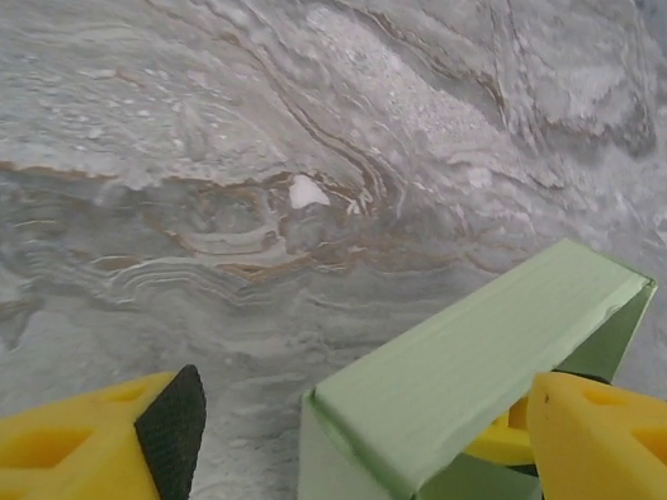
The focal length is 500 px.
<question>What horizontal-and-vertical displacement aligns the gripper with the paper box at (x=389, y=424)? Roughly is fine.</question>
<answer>1cm to the right, 3cm down.</answer>
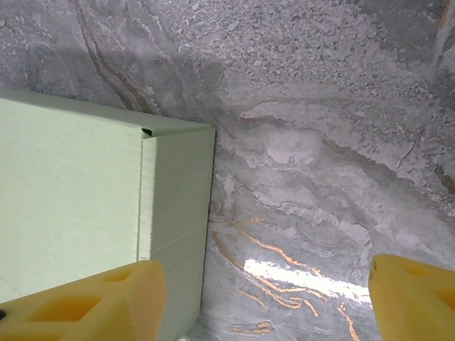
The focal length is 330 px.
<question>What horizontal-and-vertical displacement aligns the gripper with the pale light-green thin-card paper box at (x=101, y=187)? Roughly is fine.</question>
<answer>7cm to the left, 0cm up.</answer>
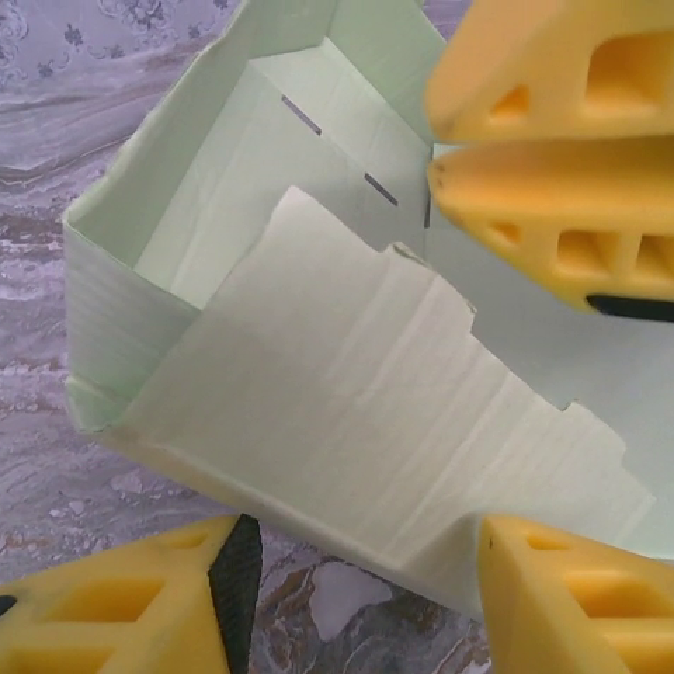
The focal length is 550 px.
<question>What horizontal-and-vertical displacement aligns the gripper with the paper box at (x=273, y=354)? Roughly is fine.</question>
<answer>1cm to the left, 4cm up.</answer>
